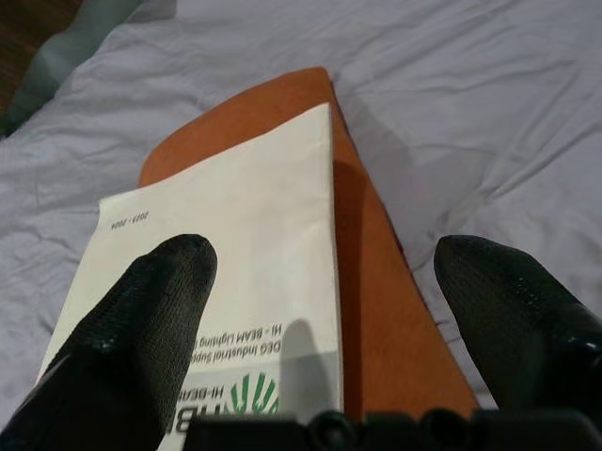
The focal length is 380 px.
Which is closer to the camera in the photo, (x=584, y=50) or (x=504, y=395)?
(x=504, y=395)

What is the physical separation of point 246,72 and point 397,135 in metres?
0.26

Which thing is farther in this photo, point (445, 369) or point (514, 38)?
point (514, 38)

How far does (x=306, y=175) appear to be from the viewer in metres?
0.20

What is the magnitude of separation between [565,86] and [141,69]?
0.65m

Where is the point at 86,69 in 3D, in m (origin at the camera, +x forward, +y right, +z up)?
(0.804, -0.458, 0.326)

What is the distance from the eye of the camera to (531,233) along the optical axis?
21.4 cm

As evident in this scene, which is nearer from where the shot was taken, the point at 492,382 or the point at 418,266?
the point at 492,382

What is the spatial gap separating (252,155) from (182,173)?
6.6cm

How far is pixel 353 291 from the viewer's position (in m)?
0.18

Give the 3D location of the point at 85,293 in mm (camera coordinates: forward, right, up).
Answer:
(253, -145, -48)

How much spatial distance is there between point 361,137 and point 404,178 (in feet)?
0.22

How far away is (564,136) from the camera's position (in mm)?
228

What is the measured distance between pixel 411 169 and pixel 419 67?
0.11 meters

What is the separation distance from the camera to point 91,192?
0.59 metres

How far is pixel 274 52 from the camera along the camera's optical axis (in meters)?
0.48

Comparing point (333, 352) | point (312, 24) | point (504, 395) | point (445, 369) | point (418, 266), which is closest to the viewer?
point (504, 395)

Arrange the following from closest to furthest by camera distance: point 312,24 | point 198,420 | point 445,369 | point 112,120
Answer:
1. point 198,420
2. point 445,369
3. point 312,24
4. point 112,120

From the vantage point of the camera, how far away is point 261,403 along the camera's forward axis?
142 millimetres

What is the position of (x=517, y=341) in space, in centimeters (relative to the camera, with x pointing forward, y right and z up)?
(6.7, 3.8, -2.1)

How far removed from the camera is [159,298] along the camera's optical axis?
69 millimetres

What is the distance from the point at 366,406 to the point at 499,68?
270 mm

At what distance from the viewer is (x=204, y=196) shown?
23.9 centimetres
